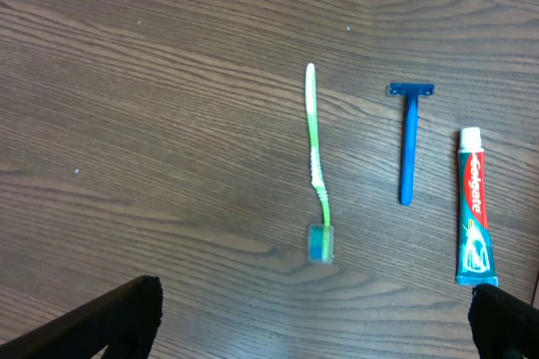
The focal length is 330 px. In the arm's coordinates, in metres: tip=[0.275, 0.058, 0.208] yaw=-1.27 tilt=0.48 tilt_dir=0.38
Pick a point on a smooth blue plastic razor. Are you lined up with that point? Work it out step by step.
Smooth blue plastic razor: at (411, 90)
Where the gripper would land: (322, 221)
Offset right in the image ≈ 0.082 m
Offset up in the image ≈ 0.121 m
Image right, in the arm's axes = (cos(yaw), sin(yaw)) = (cos(-1.27), sin(-1.27)) = (0.296, -0.955)
Image up, in the arm's axes = (-sin(yaw), cos(yaw)) = (0.955, 0.296)
Move = offset right · image right + offset up · image up = 0.082 · (0.296, -0.955) + 0.121 · (0.955, 0.296) = (0.140, -0.042) m
New position = tip + move = (0.275, 0.058) + (0.140, -0.042) = (0.415, 0.016) m
Length of the move = √(0.140² + (-0.042)²) = 0.146 m
Lined up (within 0.02 m)? 0.146 ≥ 0.02, so no
